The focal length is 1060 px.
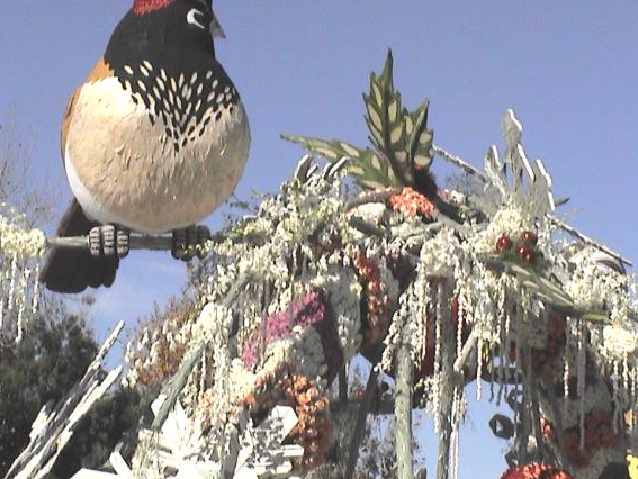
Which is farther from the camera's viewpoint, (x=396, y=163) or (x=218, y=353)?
(x=396, y=163)

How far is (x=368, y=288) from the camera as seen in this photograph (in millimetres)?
4591

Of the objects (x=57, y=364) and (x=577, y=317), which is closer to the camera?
(x=577, y=317)

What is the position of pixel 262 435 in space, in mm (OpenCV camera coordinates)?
(-220, 765, 4155)

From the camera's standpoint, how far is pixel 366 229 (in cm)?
426

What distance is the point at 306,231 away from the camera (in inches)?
160

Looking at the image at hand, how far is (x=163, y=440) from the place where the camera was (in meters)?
4.27

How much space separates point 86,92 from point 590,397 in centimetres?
275

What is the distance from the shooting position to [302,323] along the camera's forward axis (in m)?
4.35

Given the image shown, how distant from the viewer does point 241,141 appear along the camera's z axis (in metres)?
3.98

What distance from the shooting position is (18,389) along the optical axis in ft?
37.5

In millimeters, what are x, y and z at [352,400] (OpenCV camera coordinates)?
(177, 851, 5637)

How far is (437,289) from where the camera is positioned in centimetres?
442

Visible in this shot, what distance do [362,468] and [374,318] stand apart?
25.5 feet

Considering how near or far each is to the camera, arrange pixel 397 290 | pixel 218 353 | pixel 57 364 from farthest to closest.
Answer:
pixel 57 364
pixel 397 290
pixel 218 353

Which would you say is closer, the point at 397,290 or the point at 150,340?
the point at 150,340

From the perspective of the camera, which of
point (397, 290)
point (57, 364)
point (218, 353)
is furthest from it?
point (57, 364)

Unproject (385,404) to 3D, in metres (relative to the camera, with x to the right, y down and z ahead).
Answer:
(0.36, 0.90, 5.83)

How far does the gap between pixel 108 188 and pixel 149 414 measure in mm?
1126

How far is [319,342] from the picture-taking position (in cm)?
439

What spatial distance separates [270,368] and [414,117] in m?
1.47

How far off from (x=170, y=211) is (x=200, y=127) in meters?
0.33

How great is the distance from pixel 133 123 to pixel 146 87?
0.50 feet
